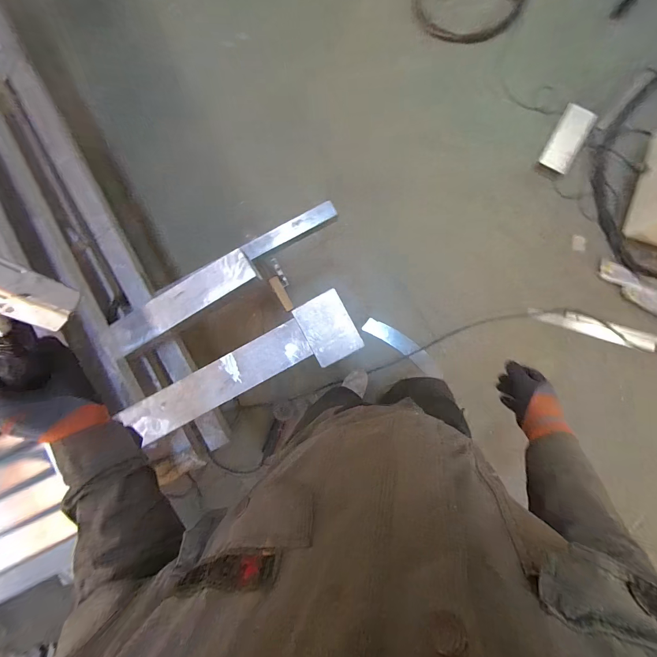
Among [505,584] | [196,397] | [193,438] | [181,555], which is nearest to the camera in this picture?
[505,584]

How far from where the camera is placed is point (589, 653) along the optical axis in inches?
7.22

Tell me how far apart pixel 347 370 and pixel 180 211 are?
3.529 ft

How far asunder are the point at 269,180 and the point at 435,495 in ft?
5.233

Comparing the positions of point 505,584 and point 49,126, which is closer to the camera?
point 505,584

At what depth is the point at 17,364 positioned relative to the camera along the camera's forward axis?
33.9 cm

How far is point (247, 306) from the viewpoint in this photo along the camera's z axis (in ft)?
4.714

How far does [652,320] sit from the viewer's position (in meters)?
1.418

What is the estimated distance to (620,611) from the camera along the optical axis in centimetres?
19.9

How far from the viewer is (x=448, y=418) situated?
0.792 meters

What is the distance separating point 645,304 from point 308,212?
151.8cm

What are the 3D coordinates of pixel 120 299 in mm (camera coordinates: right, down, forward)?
(-661, -91, 1021)

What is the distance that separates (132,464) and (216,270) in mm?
611

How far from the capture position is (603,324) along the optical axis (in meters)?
1.444

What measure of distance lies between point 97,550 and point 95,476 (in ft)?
0.265

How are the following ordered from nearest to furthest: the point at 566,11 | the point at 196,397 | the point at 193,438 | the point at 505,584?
the point at 505,584 < the point at 196,397 < the point at 193,438 < the point at 566,11

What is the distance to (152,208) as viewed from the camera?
1.430 m

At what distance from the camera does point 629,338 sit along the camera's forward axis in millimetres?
1423

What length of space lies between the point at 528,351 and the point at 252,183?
153.3 centimetres

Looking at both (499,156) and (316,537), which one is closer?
(316,537)

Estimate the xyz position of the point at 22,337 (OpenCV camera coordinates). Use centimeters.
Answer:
(-31.0, 0.9, 32.5)

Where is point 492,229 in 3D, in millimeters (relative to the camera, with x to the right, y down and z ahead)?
(759, -458, 1487)

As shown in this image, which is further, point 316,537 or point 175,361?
point 175,361
